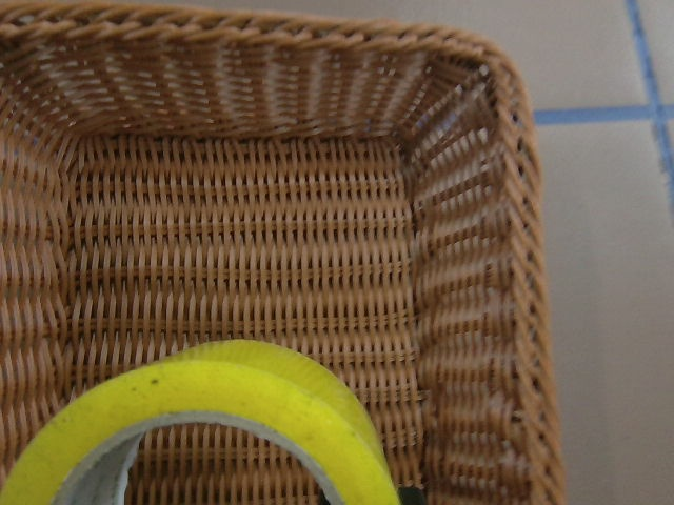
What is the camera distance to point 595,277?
0.948 ft

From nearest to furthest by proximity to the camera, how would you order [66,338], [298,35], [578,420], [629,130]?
[298,35]
[66,338]
[578,420]
[629,130]

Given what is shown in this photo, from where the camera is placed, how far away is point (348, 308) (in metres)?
0.252

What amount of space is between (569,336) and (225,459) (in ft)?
0.651

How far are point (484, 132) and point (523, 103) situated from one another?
2.0cm

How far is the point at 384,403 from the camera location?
0.804ft

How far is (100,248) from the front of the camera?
0.772 feet

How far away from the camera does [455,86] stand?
0.755 ft

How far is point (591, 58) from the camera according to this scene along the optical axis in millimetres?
310

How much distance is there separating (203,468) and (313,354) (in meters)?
0.074

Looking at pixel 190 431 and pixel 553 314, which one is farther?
pixel 553 314

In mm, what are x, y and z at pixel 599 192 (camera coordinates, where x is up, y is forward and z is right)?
(39, 298, 159)

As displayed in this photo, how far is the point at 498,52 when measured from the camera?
218 mm

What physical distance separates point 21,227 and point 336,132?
6.03 inches

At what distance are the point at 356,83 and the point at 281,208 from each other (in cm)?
7.2

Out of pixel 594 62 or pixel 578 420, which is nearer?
pixel 578 420

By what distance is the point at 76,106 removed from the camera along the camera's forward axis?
0.224 m

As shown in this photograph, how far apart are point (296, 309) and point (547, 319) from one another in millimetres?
116

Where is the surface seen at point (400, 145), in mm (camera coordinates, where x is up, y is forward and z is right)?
(60, 266, 34)

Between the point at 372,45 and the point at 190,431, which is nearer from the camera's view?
the point at 372,45

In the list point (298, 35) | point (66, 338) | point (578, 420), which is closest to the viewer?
point (298, 35)

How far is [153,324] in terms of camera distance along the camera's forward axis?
0.235 metres

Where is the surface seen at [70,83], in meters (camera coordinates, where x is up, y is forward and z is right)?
(0.075, 0.214, -0.117)
